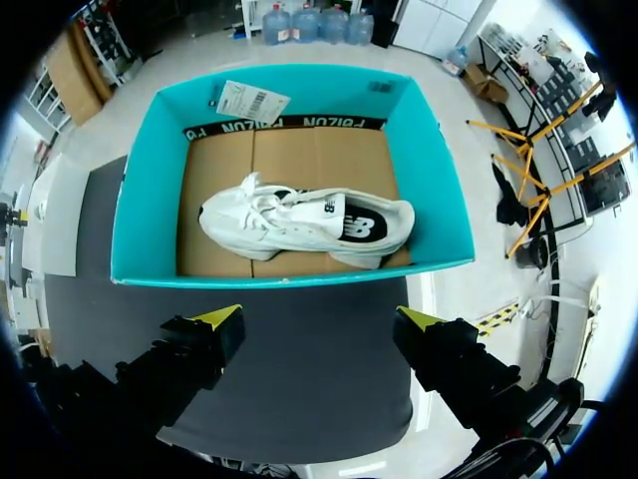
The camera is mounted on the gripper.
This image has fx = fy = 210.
Which one's nearer, the surface at (x=288, y=385) or the surface at (x=243, y=132)?
Answer:
The surface at (x=288, y=385).
Estimate the true distance between the surface at (x=296, y=311) and the surface at (x=243, y=132). I need it in inches.
Answer:
13.1 inches.
Checking: how far is the surface at (x=296, y=311) from my camera right now in inches?
Answer:
12.0 inches.
How far off is the surface at (x=214, y=133) from whoever took this picture in inches?
Answer:
13.3 inches.
Q: distance between the surface at (x=203, y=268) and the surface at (x=245, y=87) in inches?
Answer:
11.4 inches.
